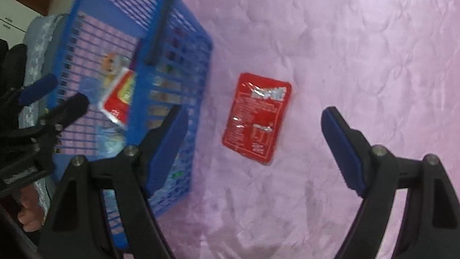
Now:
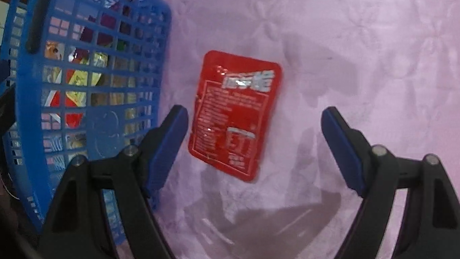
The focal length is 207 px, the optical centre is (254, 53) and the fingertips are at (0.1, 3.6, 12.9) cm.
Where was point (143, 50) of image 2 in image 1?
[190, 68]
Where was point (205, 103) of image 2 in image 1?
[239, 107]
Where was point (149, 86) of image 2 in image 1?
[193, 94]
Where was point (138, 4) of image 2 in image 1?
[191, 33]
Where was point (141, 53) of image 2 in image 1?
[189, 69]
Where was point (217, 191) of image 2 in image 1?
[241, 172]
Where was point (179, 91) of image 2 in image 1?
[217, 99]
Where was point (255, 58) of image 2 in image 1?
[274, 79]
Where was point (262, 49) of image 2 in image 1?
[279, 73]
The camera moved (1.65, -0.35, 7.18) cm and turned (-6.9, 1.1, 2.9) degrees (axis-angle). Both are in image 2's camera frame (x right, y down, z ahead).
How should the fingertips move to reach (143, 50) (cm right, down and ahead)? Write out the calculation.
In image 1: (190, 68)
Lens distortion: too large to triangulate
Depth by eye ≈ 15.2 cm
Right of the camera ≈ -9.1 cm
Down from the camera ≈ -0.2 cm
Offset = (right, down, depth) - fingertips = (-9.1, -0.2, 15.2) - (0.1, 3.6, 12.9) = (-9.2, -3.8, 2.3) cm
If I closed now, would that point be between the fingertips? no
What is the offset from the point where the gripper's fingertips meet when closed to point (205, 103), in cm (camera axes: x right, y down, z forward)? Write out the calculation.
In image 1: (239, 107)
Lens distortion: small
With the camera's turn undone = (239, 107) rotated by (6.9, -1.1, -2.9) degrees = (237, 82)
Parallax in x = 237 - 205 = 32 px
Pixels from centre = 237 - 254 = -17 px
Depth = (focal length * move right - pixels from centre * move ahead) / parallax = (207 * 1.65 - (-17) * 7.18) / 32 = (341.55 - (-122.06)) / 32 = 463.61 / 32 = 14.5 cm
Right of the camera ≈ -3.6 cm
Down from the camera ≈ 3.6 cm
Offset = (right, down, depth) - fingertips = (-3.6, 3.6, 14.5) - (0.1, 3.6, 12.9) = (-3.7, 0.0, 1.6) cm
If I closed now, would that point be between the fingertips? no
